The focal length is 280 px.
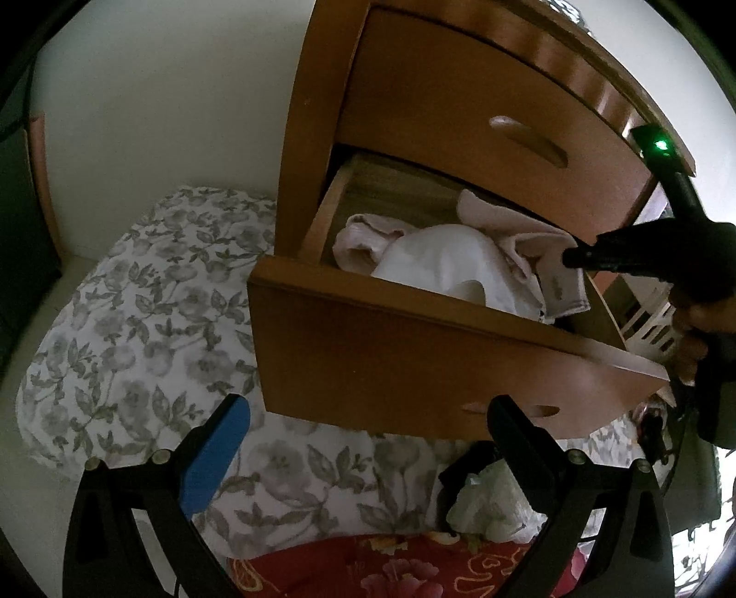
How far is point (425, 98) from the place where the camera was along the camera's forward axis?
0.195 metres

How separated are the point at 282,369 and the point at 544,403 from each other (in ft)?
0.620

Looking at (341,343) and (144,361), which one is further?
(144,361)

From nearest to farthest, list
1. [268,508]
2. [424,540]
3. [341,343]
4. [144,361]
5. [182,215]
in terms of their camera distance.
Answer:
[341,343]
[424,540]
[268,508]
[144,361]
[182,215]

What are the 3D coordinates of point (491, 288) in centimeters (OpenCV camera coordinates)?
(10.9, -2.4, 23.1)

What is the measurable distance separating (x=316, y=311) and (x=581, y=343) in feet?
0.509

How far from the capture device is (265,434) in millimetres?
305

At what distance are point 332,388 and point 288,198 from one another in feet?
0.693

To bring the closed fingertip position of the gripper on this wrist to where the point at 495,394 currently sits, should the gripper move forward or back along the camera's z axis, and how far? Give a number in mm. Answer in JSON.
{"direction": "forward", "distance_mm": 35}

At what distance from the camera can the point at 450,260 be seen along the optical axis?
0.224m

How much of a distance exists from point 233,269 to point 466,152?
412 millimetres

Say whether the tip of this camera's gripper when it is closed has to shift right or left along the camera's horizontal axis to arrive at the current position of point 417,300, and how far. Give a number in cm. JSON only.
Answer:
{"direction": "right", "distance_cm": 2.2}

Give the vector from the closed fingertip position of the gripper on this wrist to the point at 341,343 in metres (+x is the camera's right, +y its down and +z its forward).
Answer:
(-0.012, -0.022, 0.003)

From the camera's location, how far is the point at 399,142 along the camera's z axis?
23.2 cm

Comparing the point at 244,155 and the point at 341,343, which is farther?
the point at 244,155

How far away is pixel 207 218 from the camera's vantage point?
0.533 m

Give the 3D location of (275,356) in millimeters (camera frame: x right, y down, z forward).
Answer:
(-50, 22, 147)

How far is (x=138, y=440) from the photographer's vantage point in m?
0.240

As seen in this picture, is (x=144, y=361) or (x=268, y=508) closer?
(x=268, y=508)

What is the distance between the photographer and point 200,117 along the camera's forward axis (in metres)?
0.477

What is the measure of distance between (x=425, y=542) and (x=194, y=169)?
0.891 meters

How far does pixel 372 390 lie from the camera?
0.547 feet

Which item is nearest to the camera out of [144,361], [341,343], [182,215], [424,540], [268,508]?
[341,343]

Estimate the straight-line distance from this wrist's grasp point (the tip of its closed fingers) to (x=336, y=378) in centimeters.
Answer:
3.3

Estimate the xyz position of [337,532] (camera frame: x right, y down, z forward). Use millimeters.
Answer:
(-33, 244, 248)

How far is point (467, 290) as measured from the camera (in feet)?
0.533

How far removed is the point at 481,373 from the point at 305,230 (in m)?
0.243
